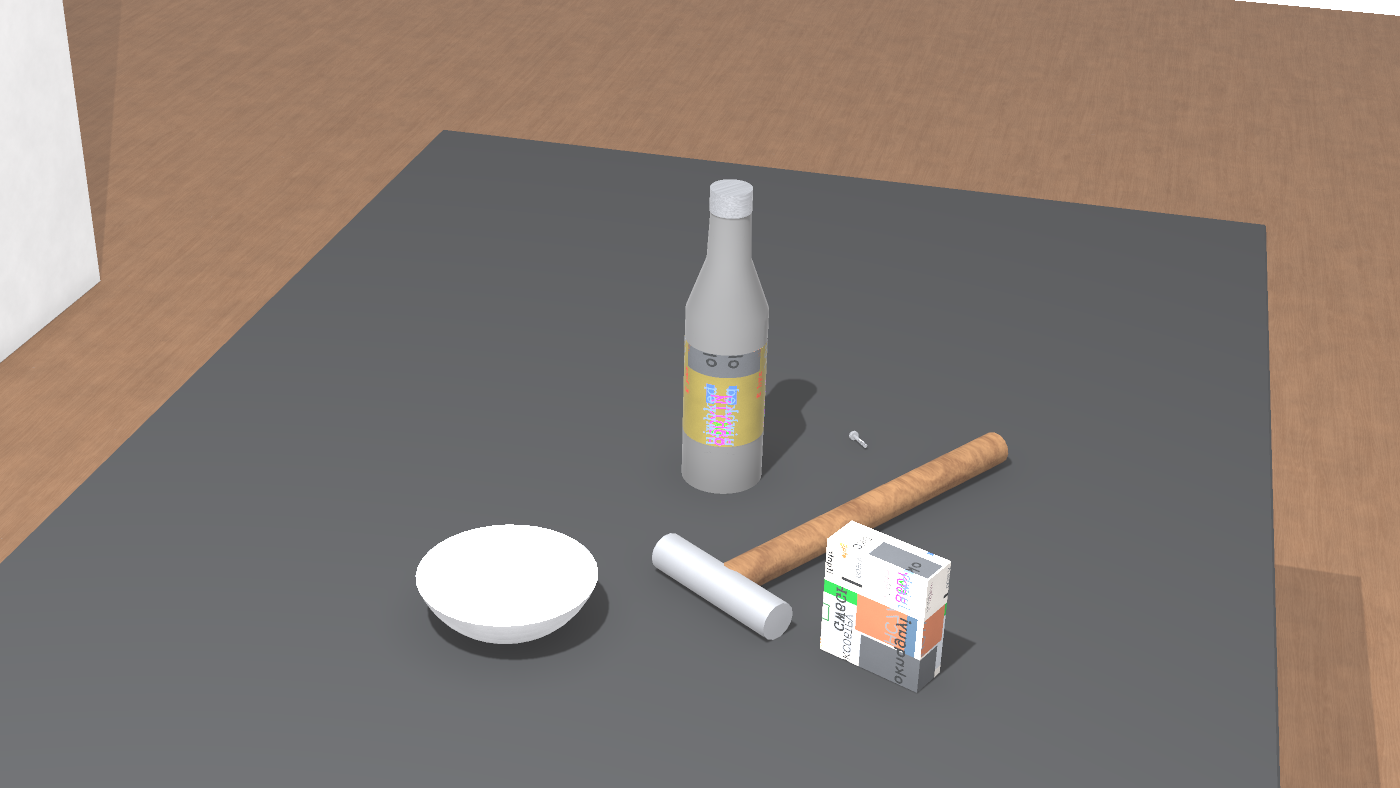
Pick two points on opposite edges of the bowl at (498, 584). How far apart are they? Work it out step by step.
Physical size ≈ 11.7 cm
Edge pixels: (416, 584), (595, 584)
Size in the image = 595 - 416 = 179 px
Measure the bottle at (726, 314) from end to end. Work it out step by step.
Physical size ≈ 23.7 cm
Edge pixels: (722, 493), (730, 179)
Size in the image = sqrt((730 - 722)^2 + (493 - 179)^2) = 314 px
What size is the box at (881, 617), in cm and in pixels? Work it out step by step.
Physical size ≈ 9.2 cm
Edge pixels: (876, 674), (890, 536)
Size in the image = sqrt((890 - 876)^2 + (674 - 536)^2) = 139 px
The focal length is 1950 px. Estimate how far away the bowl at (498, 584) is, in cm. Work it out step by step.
Distance = focal length * physical size / size in the image = 1950 * 11.7 / 179 = 127.5 cm
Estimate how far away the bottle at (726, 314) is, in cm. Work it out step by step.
Distance = focal length * physical size / size in the image = 1950 * 23.7 / 314 = 147.2 cm
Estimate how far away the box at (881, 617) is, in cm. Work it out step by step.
Distance = focal length * physical size / size in the image = 1950 * 9.2 / 139 = 129.1 cm
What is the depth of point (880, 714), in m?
1.211
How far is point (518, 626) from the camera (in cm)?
122.4
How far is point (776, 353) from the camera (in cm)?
163.5
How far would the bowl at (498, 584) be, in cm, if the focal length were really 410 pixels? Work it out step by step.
Distance = focal length * physical size / size in the image = 410 * 11.7 / 179 = 26.8 cm
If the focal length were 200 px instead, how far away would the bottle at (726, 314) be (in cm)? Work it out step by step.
Distance = focal length * physical size / size in the image = 200 * 23.7 / 314 = 15.1 cm
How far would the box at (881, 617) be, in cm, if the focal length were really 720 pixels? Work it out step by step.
Distance = focal length * physical size / size in the image = 720 * 9.2 / 139 = 47.7 cm
